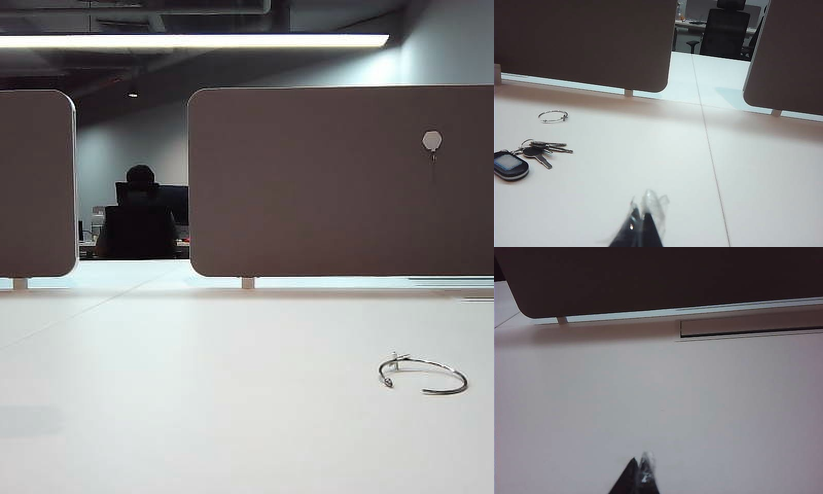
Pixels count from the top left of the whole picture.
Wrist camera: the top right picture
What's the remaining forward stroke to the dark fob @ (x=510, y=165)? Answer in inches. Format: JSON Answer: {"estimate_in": 7.7}
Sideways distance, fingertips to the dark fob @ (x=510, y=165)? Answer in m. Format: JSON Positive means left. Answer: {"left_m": 0.209}
